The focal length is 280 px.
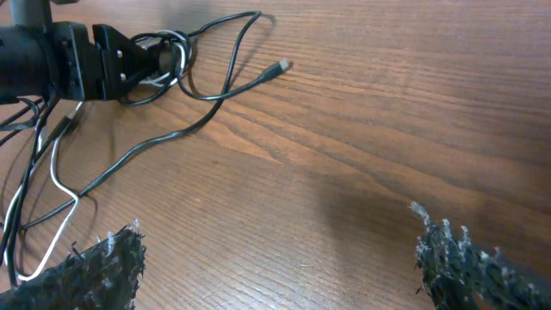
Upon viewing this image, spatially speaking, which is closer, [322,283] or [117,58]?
[322,283]

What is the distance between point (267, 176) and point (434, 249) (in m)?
0.15

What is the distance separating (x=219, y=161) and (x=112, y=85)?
12.7 centimetres

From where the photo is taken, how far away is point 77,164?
12.15 inches

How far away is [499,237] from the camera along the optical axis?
16.3 cm

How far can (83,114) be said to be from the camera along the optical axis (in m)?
0.34

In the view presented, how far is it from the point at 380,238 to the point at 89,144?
0.32 metres

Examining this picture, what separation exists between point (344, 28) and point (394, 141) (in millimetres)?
128

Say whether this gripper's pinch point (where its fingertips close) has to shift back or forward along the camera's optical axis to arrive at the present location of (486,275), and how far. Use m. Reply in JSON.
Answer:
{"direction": "back", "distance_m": 0.027}

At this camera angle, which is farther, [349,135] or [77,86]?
[77,86]

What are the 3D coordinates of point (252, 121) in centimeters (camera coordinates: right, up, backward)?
(-1.8, 2.9, -25.6)

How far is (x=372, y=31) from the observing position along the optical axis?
0.839 feet

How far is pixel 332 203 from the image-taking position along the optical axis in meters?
0.20

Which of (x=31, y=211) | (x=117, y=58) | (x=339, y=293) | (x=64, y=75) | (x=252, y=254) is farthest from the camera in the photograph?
(x=31, y=211)

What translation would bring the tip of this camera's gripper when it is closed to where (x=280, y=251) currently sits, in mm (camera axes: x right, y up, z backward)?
(5, -35, -105)

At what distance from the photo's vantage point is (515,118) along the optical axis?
187 millimetres

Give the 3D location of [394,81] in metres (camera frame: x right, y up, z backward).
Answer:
(0.099, 0.059, -0.227)

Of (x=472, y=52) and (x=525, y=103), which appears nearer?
(x=525, y=103)

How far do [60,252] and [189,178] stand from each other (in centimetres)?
14.7

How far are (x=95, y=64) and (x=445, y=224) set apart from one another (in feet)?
0.99

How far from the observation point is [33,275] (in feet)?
0.86

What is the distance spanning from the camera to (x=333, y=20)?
0.908ft

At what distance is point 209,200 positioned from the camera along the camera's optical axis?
236 millimetres

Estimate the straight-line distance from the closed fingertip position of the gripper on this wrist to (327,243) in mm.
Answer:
108

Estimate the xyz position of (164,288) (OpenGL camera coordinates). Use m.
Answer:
(-0.085, -0.105, -0.216)

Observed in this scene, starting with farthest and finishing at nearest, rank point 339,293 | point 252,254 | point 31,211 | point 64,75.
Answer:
point 31,211 > point 64,75 > point 252,254 > point 339,293

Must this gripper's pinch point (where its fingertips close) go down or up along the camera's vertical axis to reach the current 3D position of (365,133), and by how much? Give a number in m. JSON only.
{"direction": "up", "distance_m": 0.051}
